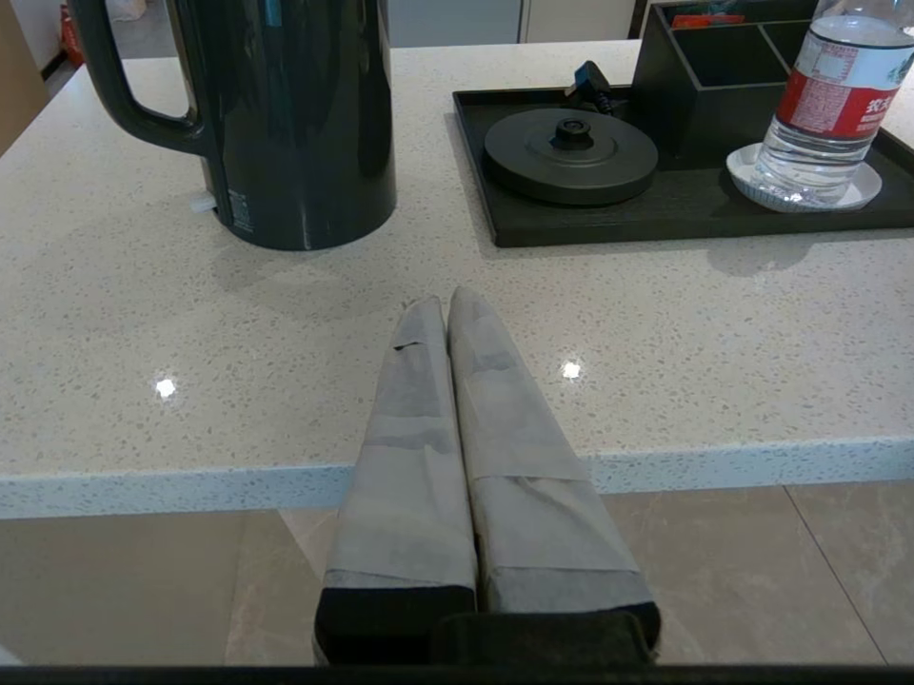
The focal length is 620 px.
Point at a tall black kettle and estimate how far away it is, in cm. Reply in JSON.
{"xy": [297, 114], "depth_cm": 38.8}
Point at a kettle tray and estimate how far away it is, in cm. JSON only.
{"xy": [692, 224], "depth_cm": 43.8}
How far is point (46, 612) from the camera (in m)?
0.53
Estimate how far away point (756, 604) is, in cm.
110.3
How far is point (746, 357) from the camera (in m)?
0.36
